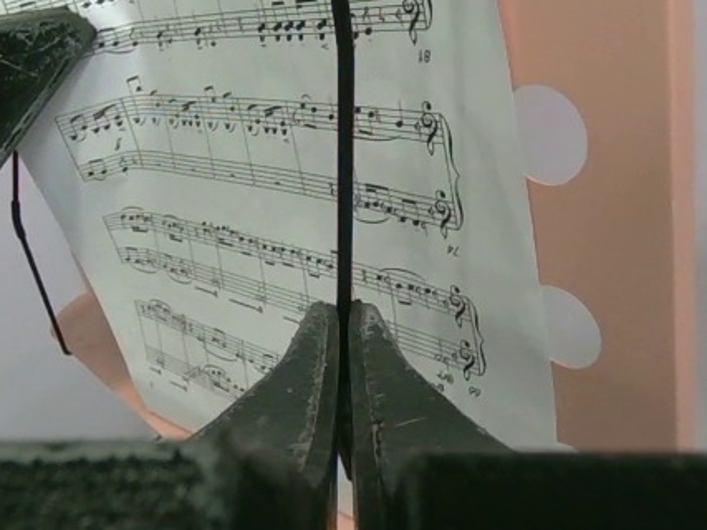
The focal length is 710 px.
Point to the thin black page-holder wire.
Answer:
(343, 134)

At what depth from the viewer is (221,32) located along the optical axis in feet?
0.631

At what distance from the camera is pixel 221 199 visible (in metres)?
0.221

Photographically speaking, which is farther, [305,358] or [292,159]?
[292,159]

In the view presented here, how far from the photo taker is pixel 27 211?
0.884 m

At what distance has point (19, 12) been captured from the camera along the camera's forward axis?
237 mm

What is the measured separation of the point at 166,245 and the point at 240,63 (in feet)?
0.273

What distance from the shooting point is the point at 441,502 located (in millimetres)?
35

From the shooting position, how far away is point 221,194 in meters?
0.220

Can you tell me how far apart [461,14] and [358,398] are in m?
0.079

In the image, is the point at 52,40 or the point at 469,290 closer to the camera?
the point at 469,290

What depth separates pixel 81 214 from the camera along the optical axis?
26.7cm

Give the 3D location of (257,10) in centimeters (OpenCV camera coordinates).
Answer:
(-2.5, -6.5, 17.9)

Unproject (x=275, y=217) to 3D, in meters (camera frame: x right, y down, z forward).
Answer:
(-0.023, -0.014, 0.208)

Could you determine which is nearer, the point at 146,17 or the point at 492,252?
the point at 492,252

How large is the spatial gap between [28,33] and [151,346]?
0.126 metres

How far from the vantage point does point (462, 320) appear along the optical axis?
172 millimetres

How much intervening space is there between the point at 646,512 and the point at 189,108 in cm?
20.1
